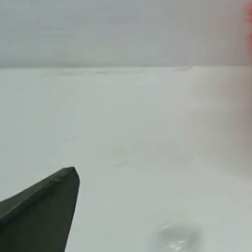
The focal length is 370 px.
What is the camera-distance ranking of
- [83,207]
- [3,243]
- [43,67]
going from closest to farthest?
[3,243]
[83,207]
[43,67]

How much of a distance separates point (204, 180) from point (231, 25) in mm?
253

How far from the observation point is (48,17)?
0.656m

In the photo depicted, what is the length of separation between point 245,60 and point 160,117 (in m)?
0.186

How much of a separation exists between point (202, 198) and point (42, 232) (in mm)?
457

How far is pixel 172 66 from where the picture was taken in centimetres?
69.2

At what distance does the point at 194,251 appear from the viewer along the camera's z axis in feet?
1.691

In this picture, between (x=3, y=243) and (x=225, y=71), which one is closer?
(x=3, y=243)

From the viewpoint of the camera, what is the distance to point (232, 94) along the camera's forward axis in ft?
2.055

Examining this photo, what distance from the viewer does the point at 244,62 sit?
0.644 meters

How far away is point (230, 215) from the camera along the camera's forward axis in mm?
526

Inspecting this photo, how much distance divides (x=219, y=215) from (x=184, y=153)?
0.117m

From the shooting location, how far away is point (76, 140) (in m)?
0.665

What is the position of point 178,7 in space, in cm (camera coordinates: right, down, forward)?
(8.2, -18.8, 57.1)

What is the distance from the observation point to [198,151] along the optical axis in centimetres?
59.1

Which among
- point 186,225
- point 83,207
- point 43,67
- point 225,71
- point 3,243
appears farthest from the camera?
point 43,67

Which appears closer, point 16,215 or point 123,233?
point 16,215

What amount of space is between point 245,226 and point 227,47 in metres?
0.302

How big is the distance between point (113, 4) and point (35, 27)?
165 millimetres

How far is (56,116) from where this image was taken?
0.703m

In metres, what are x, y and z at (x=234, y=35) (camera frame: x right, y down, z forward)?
(0.181, -0.151, 0.595)

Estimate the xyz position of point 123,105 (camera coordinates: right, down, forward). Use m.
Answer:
(-0.003, -0.037, 0.676)

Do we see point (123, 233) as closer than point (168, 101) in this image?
Yes
